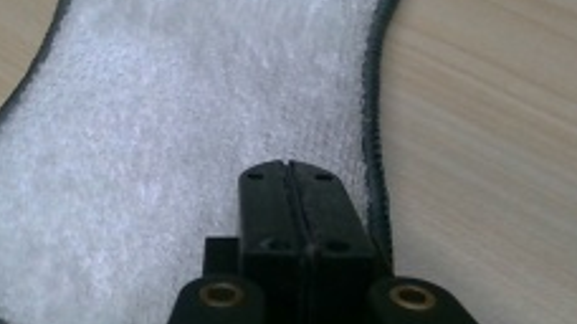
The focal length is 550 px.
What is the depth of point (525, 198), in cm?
13.1
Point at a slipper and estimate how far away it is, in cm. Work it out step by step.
Location: (201, 74)
Endpoints: (7, 101), (378, 129)
Size in pixels = √((378 − 7)² + (129 − 101)²) = 372 px
Physical size ≈ 9.9 cm
Distance = focal length × physical size ÷ size in pixels = 550 × 9.9 ÷ 372 = 14.6 cm
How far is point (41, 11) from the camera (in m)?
0.166
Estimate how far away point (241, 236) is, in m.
0.081
